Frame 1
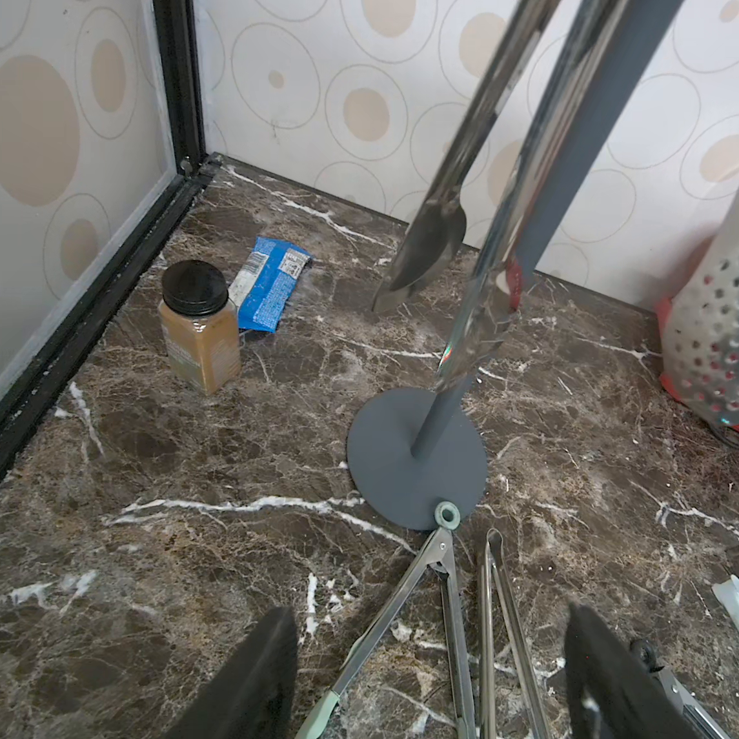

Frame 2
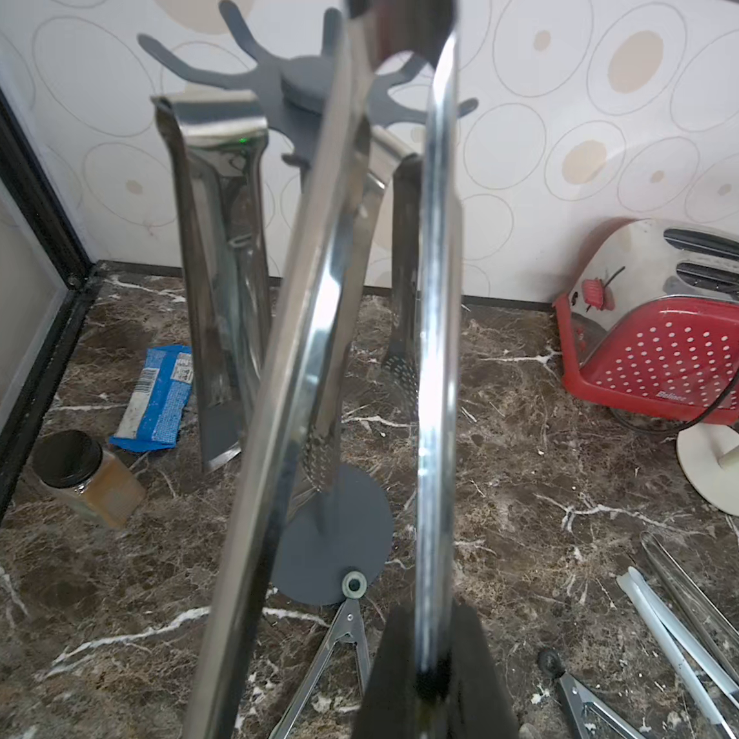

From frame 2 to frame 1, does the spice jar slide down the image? no
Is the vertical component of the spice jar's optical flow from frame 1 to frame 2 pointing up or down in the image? down
